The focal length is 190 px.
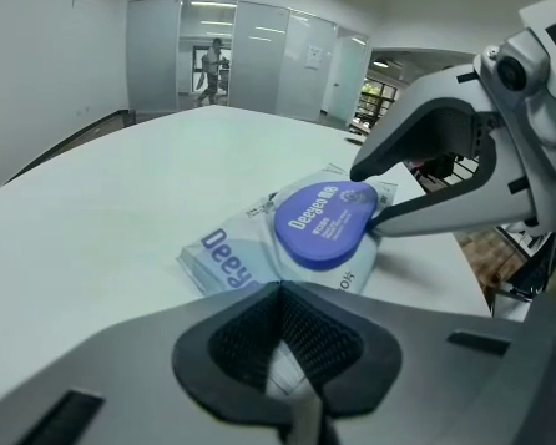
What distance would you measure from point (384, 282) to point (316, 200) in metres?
0.085

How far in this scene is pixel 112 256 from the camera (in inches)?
4.50

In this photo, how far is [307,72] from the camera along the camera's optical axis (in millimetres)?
3274

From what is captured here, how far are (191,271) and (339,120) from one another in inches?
216.05

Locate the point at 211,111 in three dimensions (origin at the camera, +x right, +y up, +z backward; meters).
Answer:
(-0.201, 0.325, -0.479)

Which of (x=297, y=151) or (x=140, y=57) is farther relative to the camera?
(x=140, y=57)

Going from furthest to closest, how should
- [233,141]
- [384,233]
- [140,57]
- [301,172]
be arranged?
[140,57] → [233,141] → [301,172] → [384,233]

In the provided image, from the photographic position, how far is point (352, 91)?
12.709ft

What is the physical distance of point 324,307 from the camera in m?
0.080

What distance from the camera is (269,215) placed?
14.3 cm

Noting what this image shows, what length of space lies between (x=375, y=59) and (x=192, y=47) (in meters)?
4.377

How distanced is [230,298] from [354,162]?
123mm

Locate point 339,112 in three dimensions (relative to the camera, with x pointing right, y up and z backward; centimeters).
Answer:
(169.0, 292.9, -438.5)

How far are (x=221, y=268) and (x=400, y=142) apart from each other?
0.147m

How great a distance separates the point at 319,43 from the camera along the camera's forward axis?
9.376 ft

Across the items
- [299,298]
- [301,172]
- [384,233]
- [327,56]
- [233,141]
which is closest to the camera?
[299,298]

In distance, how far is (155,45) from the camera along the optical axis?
7.311ft

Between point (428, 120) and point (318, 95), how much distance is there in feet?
15.305

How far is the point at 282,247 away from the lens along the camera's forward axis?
0.434 ft

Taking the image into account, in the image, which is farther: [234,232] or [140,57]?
[140,57]

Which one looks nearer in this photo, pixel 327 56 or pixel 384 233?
pixel 384 233

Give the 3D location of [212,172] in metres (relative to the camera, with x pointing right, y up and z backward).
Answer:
(-0.081, 0.060, -0.219)

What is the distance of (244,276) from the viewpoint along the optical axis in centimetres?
12.3
